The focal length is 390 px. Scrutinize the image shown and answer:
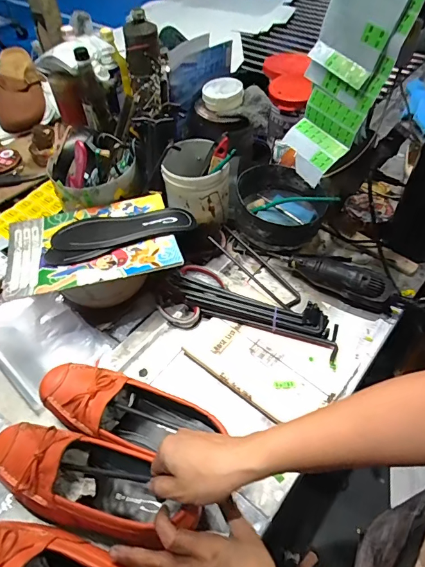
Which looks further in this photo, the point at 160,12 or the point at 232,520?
the point at 160,12

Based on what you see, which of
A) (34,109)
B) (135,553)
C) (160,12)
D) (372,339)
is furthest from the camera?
(160,12)

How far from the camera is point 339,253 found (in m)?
0.702

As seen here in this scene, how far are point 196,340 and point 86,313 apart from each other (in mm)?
189

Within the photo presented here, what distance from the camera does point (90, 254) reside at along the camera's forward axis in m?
0.586

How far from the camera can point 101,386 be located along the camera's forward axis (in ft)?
1.558

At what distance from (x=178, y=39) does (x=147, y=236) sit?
0.778 metres

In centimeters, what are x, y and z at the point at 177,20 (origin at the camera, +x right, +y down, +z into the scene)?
(-12.6, -94.4, 141.5)

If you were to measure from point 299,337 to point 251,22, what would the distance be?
1221 millimetres

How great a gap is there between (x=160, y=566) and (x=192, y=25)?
156.0 cm

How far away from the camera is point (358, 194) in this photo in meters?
0.758

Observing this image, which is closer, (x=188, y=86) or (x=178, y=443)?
(x=178, y=443)

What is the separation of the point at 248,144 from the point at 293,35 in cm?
84.2

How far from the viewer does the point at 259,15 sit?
1.338 m

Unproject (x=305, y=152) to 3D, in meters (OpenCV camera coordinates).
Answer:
(0.126, -0.178, 0.535)

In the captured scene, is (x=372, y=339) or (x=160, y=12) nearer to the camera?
(x=372, y=339)

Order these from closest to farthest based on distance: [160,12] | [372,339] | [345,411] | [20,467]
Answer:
1. [345,411]
2. [20,467]
3. [372,339]
4. [160,12]

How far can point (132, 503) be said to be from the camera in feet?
1.410

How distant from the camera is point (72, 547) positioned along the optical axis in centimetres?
38.7

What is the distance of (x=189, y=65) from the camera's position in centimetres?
64.1

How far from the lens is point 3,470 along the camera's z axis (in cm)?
43.9

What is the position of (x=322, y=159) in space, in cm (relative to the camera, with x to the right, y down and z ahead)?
(14.5, -16.3, 51.7)

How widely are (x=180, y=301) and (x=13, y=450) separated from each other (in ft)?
0.992
